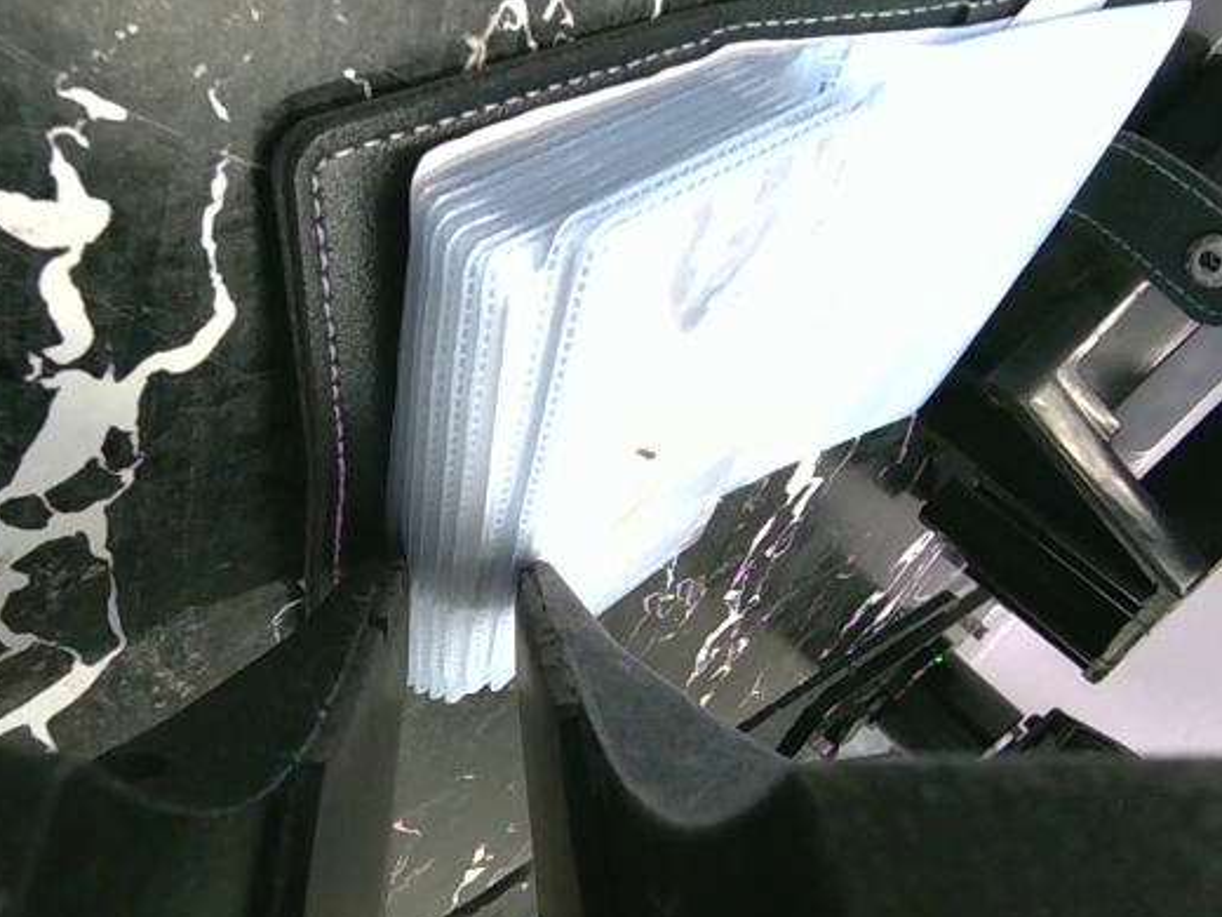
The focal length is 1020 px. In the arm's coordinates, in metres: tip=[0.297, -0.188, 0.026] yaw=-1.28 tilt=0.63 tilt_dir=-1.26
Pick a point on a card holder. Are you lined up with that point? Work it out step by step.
Card holder: pixel (348, 149)
Where the gripper would land if it went straight down: (456, 572)
Offset right in the picture ≈ -0.006 m
Offset up in the picture ≈ 0.068 m
Picture right, in the arm's axes = (cos(yaw), sin(yaw)) = (cos(-1.28), sin(-1.28)) = (0.287, -0.958)
Picture up, in the arm's axes = (-sin(yaw), cos(yaw)) = (0.958, 0.287)
Move = offset right × picture right + offset up × picture up = -0.006 × (0.287, -0.958) + 0.068 × (0.958, 0.287) = (0.063, 0.025) m
New position = tip + move = (0.297, -0.188) + (0.063, 0.025) = (0.360, -0.163) m
Length of the move = √(0.063² + 0.025²) = 0.068 m
Lined up (within 0.02 m)? 0.068 ≥ 0.02, so no
